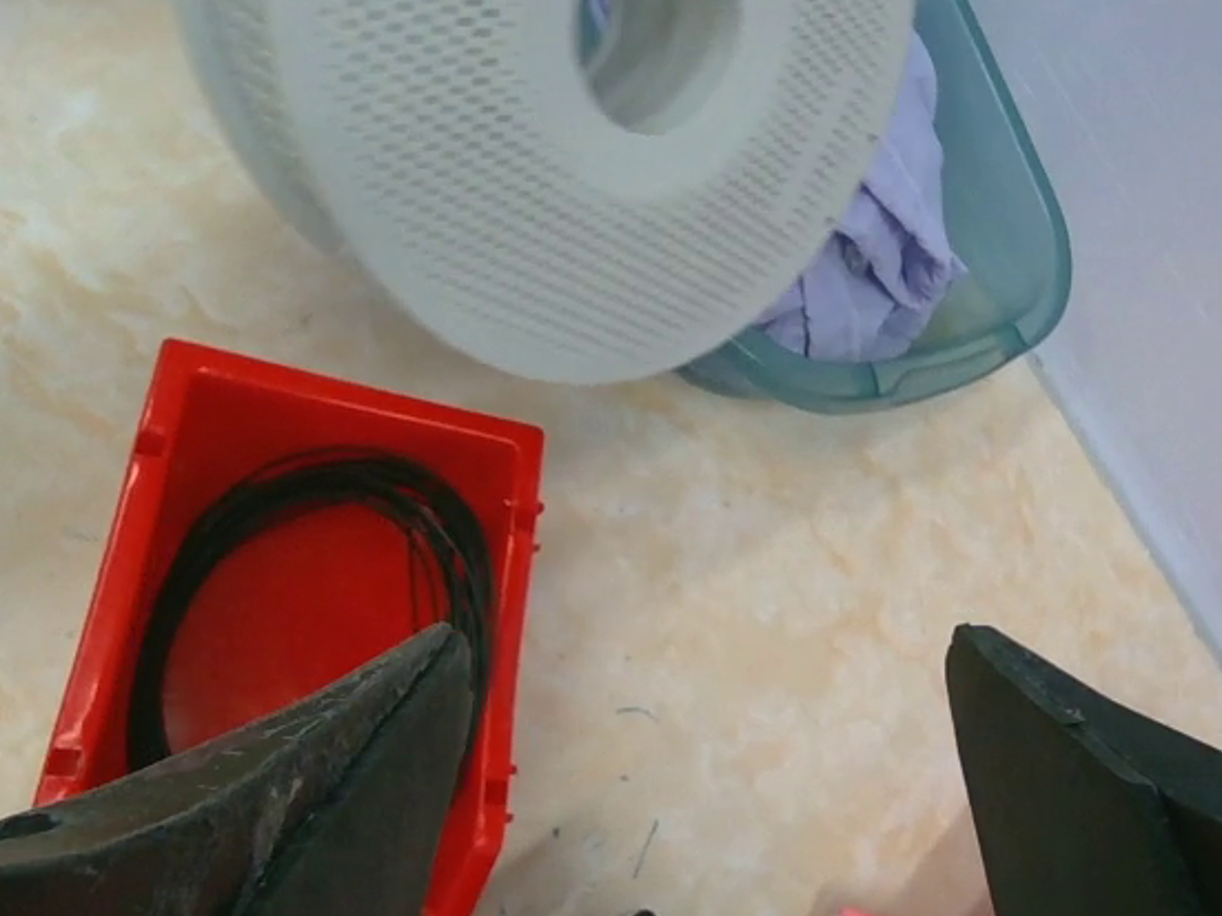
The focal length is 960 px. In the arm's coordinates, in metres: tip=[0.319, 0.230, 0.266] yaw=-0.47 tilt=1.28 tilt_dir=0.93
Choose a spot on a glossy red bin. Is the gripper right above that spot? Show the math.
Glossy red bin: pixel (304, 606)
Going straight down, the gripper lands at: (385, 779)
Gap right in the picture ~ -0.037 m
Gap up in the picture ~ 0.059 m
Picture right, in the arm's axes = (cos(yaw), sin(yaw)) = (cos(-0.47), sin(-0.47)) = (0.892, -0.453)
Picture up, in the arm's axes = (-sin(yaw), cos(yaw)) = (0.453, 0.892)
Move = gap right * picture right + gap up * picture up = -0.037 * (0.892, -0.453) + 0.059 * (0.453, 0.892) = (-0.006, 0.069) m
New position = tip + move = (0.319, 0.230) + (-0.006, 0.069) = (0.313, 0.299) m
Distance to move = sqrt((-0.006)**2 + 0.069**2) = 0.069 m
Lined up (within 0.02 m)? 0.069 >= 0.02, so no
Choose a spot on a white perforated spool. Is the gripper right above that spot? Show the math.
White perforated spool: pixel (584, 238)
Going straight down, the gripper lands at: (385, 779)
Gap right in the picture ~ 0.001 m
Gap up in the picture ~ 0.127 m
Picture right, in the arm's axes = (cos(yaw), sin(yaw)) = (cos(-0.47), sin(-0.47)) = (0.892, -0.453)
Picture up, in the arm's axes = (-sin(yaw), cos(yaw)) = (0.453, 0.892)
Move = gap right * picture right + gap up * picture up = 0.001 * (0.892, -0.453) + 0.127 * (0.453, 0.892) = (0.058, 0.113) m
New position = tip + move = (0.319, 0.230) + (0.058, 0.113) = (0.377, 0.343) m
Distance to move = sqrt(0.058**2 + 0.113**2) = 0.127 m
Lined up (within 0.02 m)? 0.127 >= 0.02, so no
